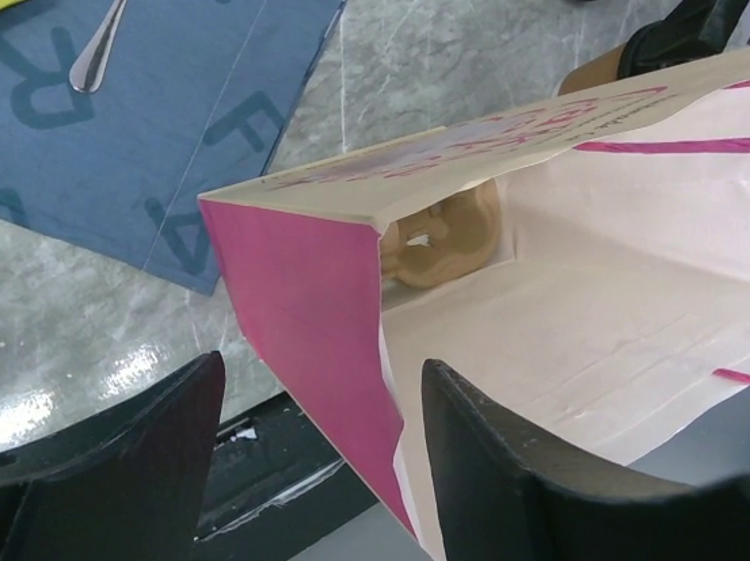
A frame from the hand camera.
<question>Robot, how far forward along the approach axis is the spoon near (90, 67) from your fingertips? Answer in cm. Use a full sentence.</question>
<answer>The approach-axis offset between the TCP and the spoon near (90, 67) is 24.4 centimetres.</answer>
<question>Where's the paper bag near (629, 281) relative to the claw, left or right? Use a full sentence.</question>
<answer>Aligning the TCP with the paper bag near (629, 281) requires a shift to the right.</answer>
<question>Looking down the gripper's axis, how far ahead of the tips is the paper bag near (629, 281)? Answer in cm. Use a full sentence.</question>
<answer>Projected onto the approach axis, the distance from the fingertips to the paper bag near (629, 281) comes to 12.5 centimetres.</answer>
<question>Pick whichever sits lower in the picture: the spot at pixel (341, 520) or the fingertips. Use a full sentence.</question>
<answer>The spot at pixel (341, 520) is lower in the picture.</answer>
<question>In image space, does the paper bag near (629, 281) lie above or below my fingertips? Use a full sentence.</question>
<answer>The paper bag near (629, 281) appears above the fingertips in the picture.</answer>
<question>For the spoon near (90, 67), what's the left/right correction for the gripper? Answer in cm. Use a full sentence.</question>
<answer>I need to move sideways to line up with the spoon near (90, 67), and the move is 15.7 centimetres to the left.</answer>
